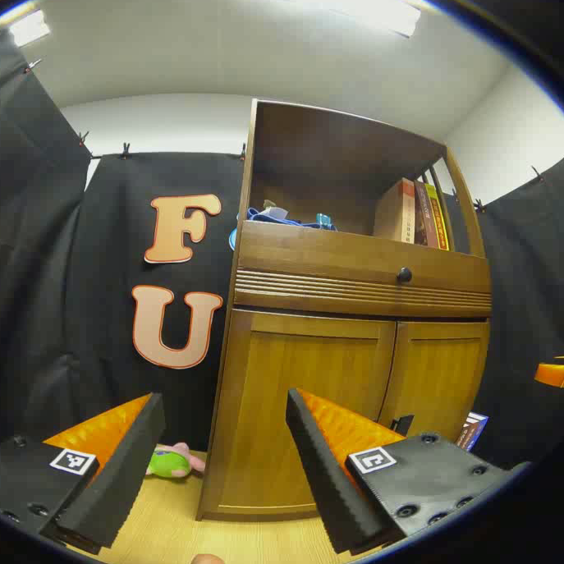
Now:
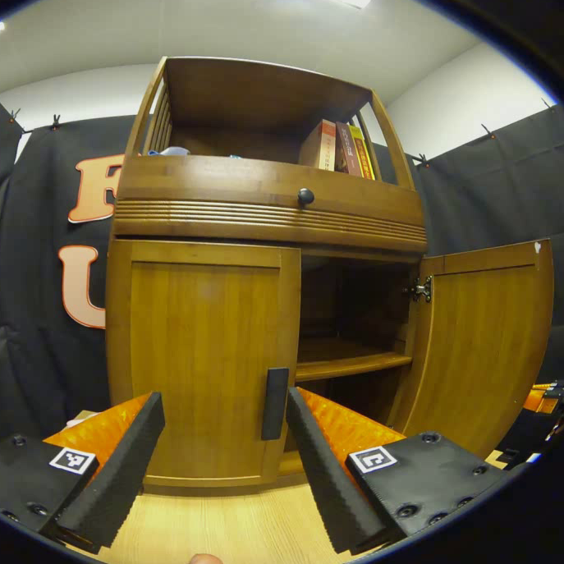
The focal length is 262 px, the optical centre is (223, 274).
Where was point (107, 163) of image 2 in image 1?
[183, 204]
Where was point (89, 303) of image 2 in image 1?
[161, 343]
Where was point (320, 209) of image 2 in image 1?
[413, 285]
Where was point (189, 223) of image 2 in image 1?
[306, 298]
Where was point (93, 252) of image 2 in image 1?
[169, 295]
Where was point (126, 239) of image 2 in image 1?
[247, 309]
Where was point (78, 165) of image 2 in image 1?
[153, 202]
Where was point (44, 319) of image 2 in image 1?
[109, 352]
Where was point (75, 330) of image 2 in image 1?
[141, 366]
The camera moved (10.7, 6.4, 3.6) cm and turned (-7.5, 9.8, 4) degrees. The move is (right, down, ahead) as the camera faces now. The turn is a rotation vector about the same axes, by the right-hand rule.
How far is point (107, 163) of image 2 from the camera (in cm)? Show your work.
Match in image 1: (183, 204)
Lens distortion: too large to triangulate
Estimated depth ≈ 84.3 cm
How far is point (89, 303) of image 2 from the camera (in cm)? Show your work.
Match in image 1: (161, 343)
Lens distortion: too large to triangulate
Estimated depth ≈ 79.2 cm
